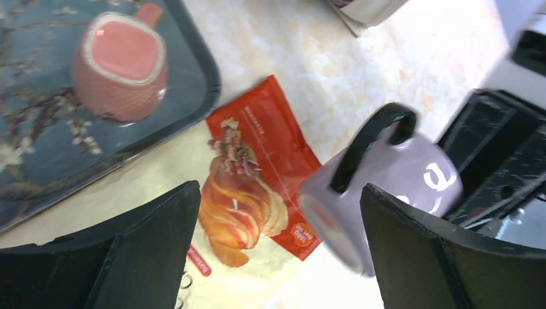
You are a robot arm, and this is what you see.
Question: If you numbered the pink speckled mug and the black handle from left to right, which would get number 1: the pink speckled mug or the black handle?
Answer: the pink speckled mug

Question: In a horizontally flipped copy of this photo, which side of the pink speckled mug would the black handle be on: right or left?
Answer: left

Question: Suppose a hand presses on the camera-view left side of the grey cup and shoves it sideways; will the grey cup go toward the gripper or away from the gripper?
Answer: away from the gripper

Question: Holding the grey cup still, which way must the gripper be shifted, right or left as the camera sees it, to end up at the grey cup?
Answer: right

Question: If you crop this photo a little at a time from the top edge, which of the black handle or the grey cup gets cut off first?
Answer: the black handle

Question: If you cropped rows off the bottom of the photo one at a time, which of the grey cup or the pink speckled mug would disappear first?
Answer: the grey cup

